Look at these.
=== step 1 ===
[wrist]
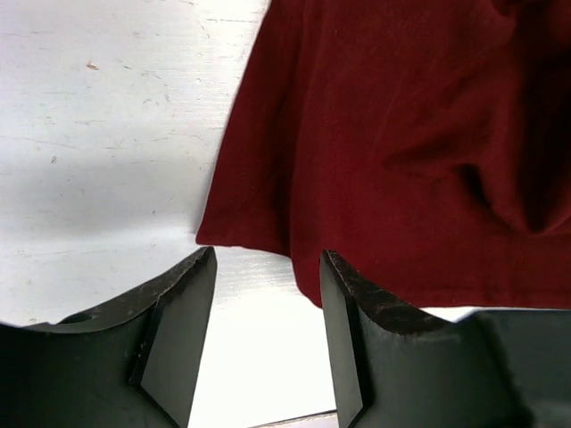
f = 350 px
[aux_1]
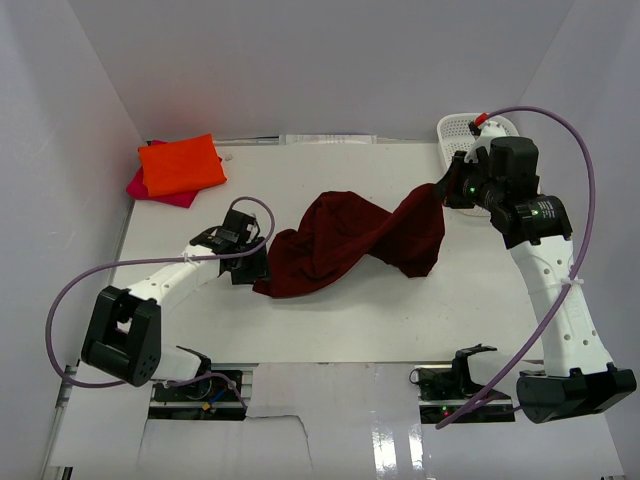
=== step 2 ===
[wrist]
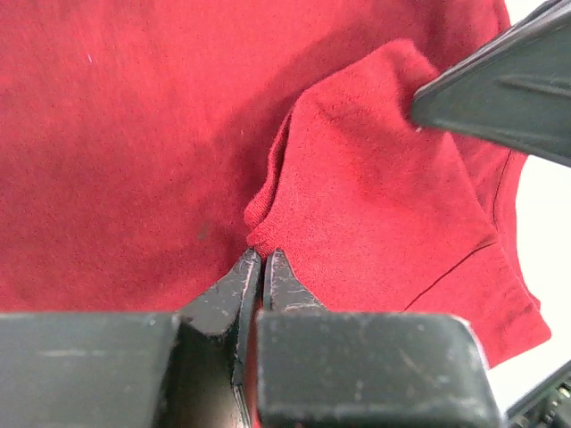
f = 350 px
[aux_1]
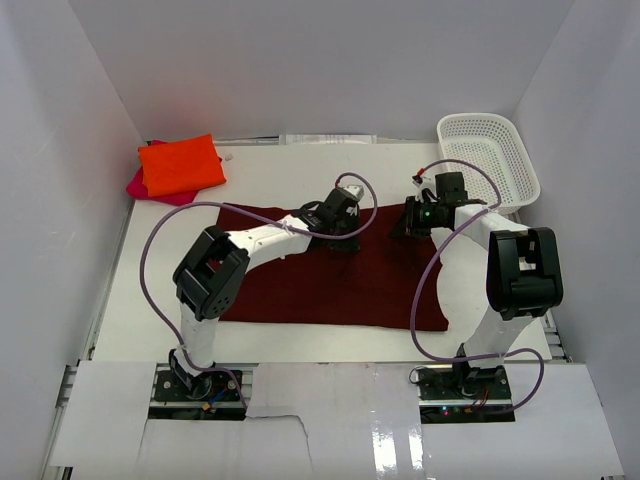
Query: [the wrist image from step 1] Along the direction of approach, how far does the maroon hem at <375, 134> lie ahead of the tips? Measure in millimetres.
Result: 46
